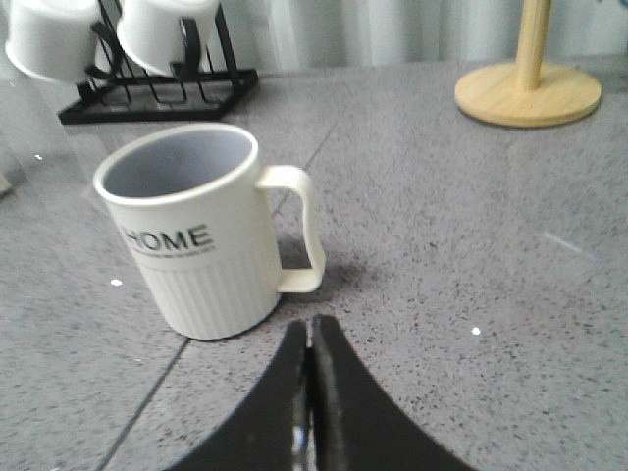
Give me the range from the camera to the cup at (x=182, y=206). 21.1 centimeters
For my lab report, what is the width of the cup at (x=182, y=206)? 9.5 centimeters
